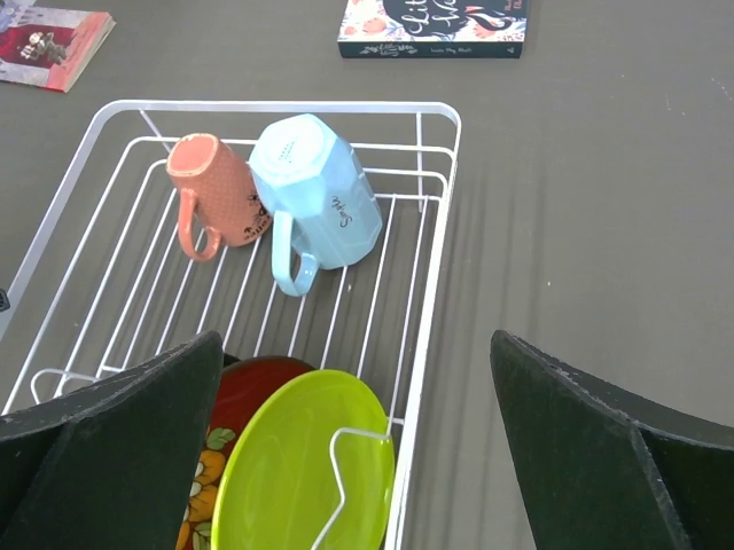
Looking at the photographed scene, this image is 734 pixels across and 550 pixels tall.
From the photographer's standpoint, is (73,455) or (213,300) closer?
(73,455)

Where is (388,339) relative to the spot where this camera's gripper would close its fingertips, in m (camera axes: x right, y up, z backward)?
(0.021, -0.031, -0.227)

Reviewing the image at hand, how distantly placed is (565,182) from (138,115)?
486 mm

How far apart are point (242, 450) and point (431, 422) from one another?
165 millimetres

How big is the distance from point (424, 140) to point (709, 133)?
25.1cm

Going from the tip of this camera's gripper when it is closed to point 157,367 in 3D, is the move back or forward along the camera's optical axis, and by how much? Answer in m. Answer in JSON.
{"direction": "back", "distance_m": 0.044}

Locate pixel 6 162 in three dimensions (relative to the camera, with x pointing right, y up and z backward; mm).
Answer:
(-445, 144, -548)

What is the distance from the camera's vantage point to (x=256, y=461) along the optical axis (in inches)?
9.20

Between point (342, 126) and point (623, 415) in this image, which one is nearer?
point (623, 415)

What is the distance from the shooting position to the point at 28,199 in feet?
1.694

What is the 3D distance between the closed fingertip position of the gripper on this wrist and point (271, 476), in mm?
134

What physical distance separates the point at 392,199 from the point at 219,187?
156 millimetres

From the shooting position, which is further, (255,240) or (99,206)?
(99,206)

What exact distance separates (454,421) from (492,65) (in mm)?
359

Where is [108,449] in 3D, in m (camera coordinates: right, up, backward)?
(-0.048, -0.032, -0.082)

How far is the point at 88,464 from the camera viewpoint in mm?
76

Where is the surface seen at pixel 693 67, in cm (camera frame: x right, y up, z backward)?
(30.9, 20.1, -42.1)

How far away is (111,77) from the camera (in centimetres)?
57.2

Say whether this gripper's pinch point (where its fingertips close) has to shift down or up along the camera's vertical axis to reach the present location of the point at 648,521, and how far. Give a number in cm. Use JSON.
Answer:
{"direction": "down", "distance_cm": 1.7}

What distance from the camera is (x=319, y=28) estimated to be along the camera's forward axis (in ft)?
1.756

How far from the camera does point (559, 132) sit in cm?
42.2

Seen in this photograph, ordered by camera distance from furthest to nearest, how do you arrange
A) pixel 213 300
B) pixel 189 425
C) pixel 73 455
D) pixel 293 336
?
1. pixel 213 300
2. pixel 293 336
3. pixel 189 425
4. pixel 73 455

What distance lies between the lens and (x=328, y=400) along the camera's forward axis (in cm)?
28.3

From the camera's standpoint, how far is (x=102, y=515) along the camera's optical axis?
3.18 inches

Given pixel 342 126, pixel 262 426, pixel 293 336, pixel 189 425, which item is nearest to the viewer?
pixel 189 425

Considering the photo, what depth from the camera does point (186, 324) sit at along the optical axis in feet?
1.364

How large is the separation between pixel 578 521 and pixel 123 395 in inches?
3.73
